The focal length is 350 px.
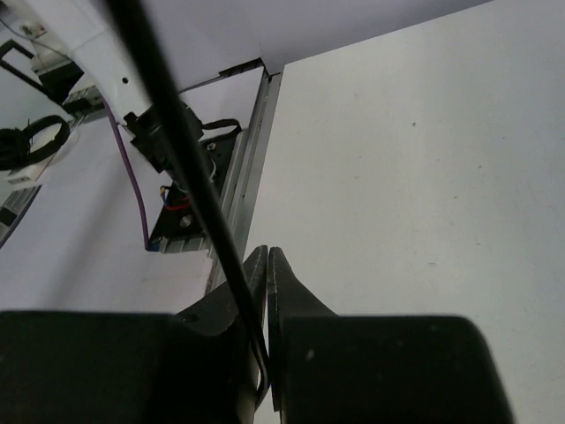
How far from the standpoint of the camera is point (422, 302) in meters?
0.301

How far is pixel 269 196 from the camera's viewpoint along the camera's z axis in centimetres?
45.4

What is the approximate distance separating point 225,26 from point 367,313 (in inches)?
23.12

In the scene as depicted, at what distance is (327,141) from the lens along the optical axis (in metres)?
0.476

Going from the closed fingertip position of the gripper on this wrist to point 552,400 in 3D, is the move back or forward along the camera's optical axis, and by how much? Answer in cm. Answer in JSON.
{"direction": "forward", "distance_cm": 8.1}

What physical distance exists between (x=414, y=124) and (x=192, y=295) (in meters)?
0.344

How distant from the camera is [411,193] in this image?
0.373 metres

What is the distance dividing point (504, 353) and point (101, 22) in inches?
18.40

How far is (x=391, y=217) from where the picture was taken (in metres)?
0.365

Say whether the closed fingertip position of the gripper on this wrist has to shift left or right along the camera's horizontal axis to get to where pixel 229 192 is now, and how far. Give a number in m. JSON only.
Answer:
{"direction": "left", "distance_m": 0.069}

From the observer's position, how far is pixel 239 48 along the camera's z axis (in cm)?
67.8

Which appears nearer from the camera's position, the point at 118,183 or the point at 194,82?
the point at 118,183

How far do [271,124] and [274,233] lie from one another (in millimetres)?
238

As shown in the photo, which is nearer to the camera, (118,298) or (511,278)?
(511,278)

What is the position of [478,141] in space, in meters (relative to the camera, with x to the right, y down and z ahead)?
(0.218, -0.084, 0.382)

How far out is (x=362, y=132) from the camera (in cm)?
46.2

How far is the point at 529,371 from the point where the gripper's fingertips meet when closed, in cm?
22.6

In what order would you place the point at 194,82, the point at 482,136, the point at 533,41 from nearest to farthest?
the point at 482,136 < the point at 533,41 < the point at 194,82

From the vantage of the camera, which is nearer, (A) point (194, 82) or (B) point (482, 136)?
(B) point (482, 136)

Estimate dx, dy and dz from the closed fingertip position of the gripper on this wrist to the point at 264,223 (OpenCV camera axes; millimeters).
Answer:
(-16, -8, 277)

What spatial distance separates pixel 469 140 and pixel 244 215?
0.283m

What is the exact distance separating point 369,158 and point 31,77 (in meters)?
1.530

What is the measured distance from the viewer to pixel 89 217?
0.594 meters

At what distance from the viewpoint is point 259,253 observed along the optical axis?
0.446 feet

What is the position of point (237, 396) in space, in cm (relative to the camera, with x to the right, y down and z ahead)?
(-0.8, 3.3, 6.3)

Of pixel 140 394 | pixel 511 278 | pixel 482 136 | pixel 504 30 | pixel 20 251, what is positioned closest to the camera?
pixel 140 394

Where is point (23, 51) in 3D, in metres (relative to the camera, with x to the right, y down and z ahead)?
(-0.978, -0.624, 1.289)
